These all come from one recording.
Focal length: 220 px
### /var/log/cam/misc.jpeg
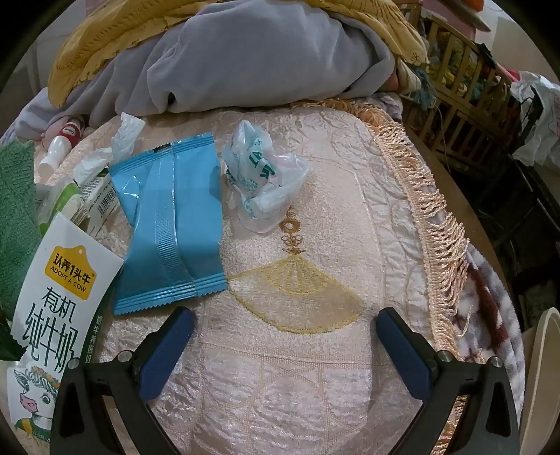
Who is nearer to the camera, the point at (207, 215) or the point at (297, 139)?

point at (207, 215)

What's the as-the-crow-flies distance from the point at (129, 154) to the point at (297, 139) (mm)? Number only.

141

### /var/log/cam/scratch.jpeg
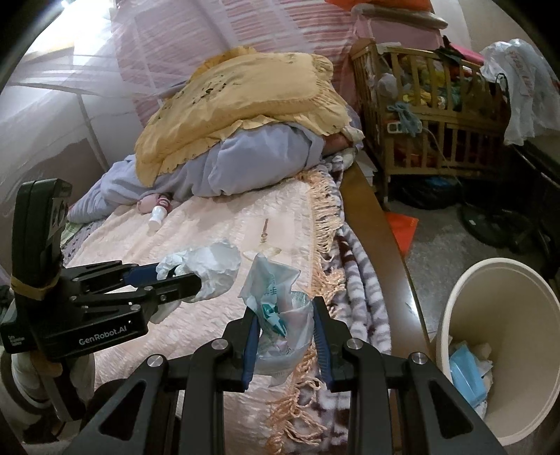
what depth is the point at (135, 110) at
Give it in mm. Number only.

1234

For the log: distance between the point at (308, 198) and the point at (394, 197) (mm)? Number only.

873

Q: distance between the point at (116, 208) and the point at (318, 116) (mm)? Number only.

950

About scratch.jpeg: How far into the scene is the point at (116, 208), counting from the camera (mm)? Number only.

791

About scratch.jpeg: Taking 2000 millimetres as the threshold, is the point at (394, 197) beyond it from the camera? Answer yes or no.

no

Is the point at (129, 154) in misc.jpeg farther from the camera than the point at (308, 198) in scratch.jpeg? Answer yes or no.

no

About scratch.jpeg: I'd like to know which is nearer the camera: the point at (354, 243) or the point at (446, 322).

point at (446, 322)

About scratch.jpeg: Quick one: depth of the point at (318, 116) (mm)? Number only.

389

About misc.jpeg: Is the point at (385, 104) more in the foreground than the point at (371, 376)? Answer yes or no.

no

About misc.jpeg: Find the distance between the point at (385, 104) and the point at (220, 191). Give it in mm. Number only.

252

